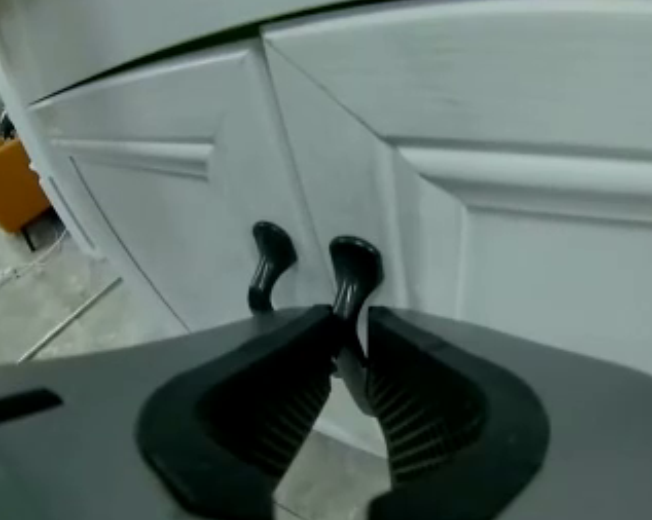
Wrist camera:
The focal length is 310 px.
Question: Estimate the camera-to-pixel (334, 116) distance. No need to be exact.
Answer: Roughly 71 mm.

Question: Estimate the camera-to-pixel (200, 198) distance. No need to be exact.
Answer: Roughly 135 mm.

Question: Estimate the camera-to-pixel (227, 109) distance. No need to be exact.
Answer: Roughly 87 mm.

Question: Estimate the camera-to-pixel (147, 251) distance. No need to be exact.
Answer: Roughly 236 mm.

